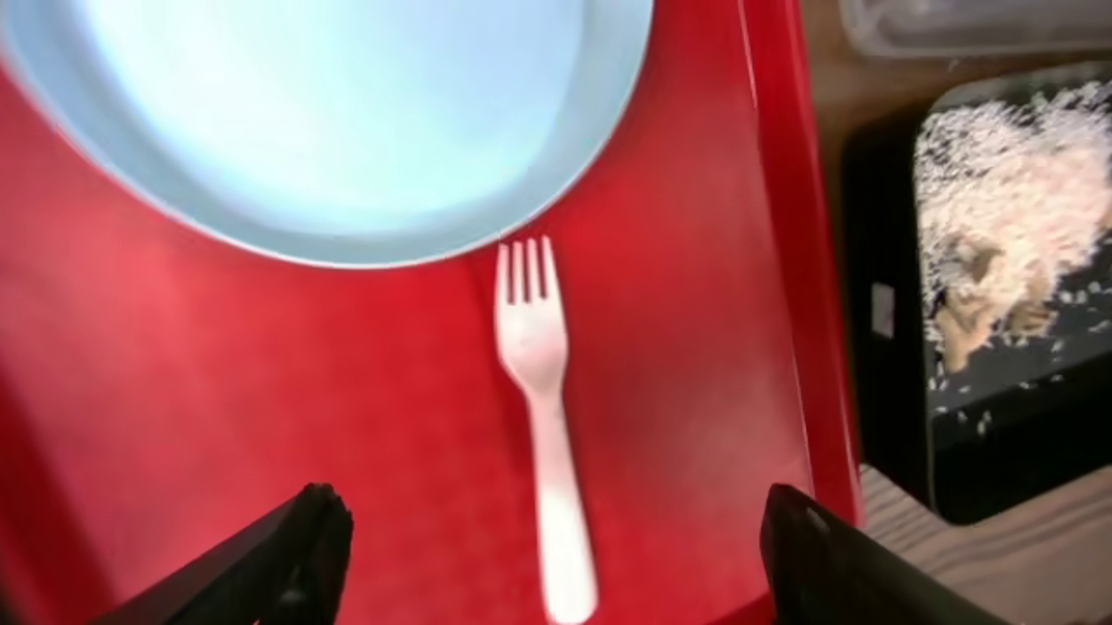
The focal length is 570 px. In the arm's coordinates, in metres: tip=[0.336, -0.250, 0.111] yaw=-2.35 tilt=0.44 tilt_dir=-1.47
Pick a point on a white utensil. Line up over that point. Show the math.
White utensil: pixel (530, 328)
Going straight down, the gripper lands at: (464, 368)
Offset right in the picture ≈ 0.023 m
Offset up in the picture ≈ 0.015 m
Picture right, in the arm's axes = (cos(yaw), sin(yaw)) = (cos(-2.35), sin(-2.35)) = (-0.703, -0.711)
Picture up, in the arm's axes = (-sin(yaw), cos(yaw)) = (0.711, -0.703)
Move = offset right × picture right + offset up × picture up = 0.023 × (-0.703, -0.711) + 0.015 × (0.711, -0.703) = (-0.006, -0.027) m
New position = tip + move = (0.336, -0.250) + (-0.006, -0.027) = (0.330, -0.277) m
Length of the move = √((-0.006)² + (-0.027)²) = 0.028 m
Already lined up (within 0.02 m)? 0.028 ≥ 0.02, so no
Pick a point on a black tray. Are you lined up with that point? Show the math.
Black tray: pixel (979, 448)
Going straight down, the gripper lands at: (464, 368)
Offset right in the picture ≈ 0.263 m
Offset up in the picture ≈ -0.057 m
Picture right, in the arm's axes = (cos(yaw), sin(yaw)) = (cos(-2.35), sin(-2.35)) = (-0.703, -0.711)
Picture up, in the arm's axes = (-sin(yaw), cos(yaw)) = (0.711, -0.703)
Move = offset right × picture right + offset up × picture up = 0.263 × (-0.703, -0.711) + (-0.057) × (0.711, -0.703) = (-0.225, -0.147) m
New position = tip + move = (0.336, -0.250) + (-0.225, -0.147) = (0.111, -0.397) m
Length of the move = √((-0.225)² + (-0.147)²) = 0.269 m
Lined up (within 0.02 m)? 0.269 ≥ 0.02, so no
